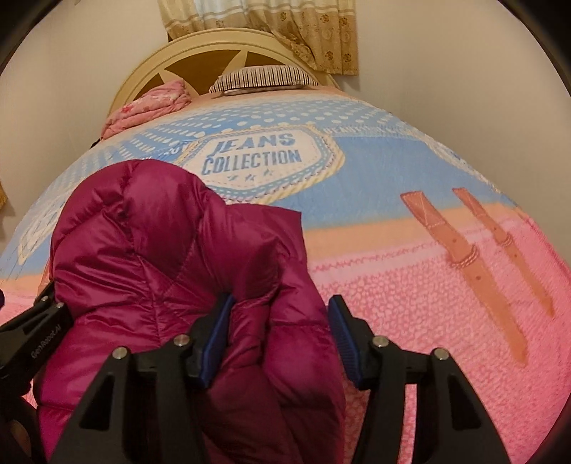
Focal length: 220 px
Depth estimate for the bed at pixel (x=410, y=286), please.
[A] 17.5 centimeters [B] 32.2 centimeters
A
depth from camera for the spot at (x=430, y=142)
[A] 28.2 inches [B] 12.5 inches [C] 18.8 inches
C
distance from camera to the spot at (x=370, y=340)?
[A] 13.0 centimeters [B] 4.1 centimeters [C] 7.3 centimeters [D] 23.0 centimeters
C
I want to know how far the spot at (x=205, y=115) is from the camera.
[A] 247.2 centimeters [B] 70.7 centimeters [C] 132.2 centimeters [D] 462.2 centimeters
B
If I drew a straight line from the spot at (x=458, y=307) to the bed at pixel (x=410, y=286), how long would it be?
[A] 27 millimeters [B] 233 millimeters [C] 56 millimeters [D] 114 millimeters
C
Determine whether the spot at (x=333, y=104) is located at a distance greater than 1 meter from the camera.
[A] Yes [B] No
B
